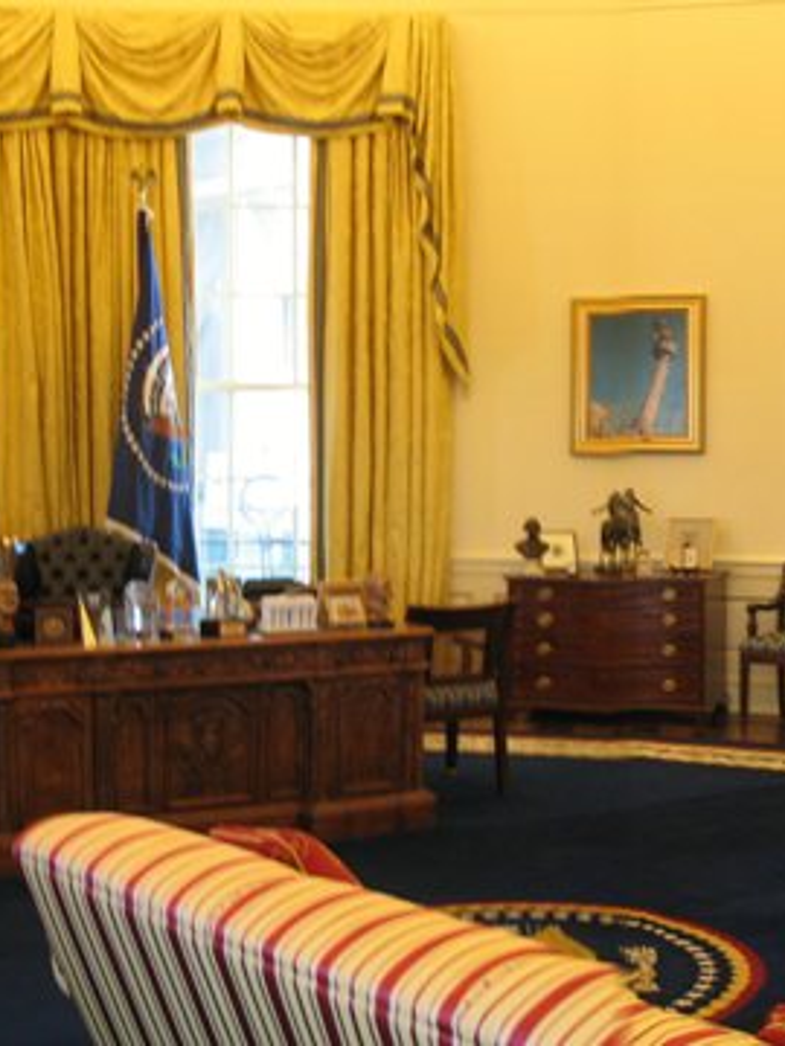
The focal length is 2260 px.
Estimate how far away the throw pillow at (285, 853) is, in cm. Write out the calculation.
Opposite edges: (216, 826), (360, 883)
Actual size ≈ 25.0 cm
Apparent size = √((360 - 216)² + (883 - 826)²) = 155 px
Distance = focal length × actual size / apparent size = 2260 × 25.0 / 155 = 364.5 cm
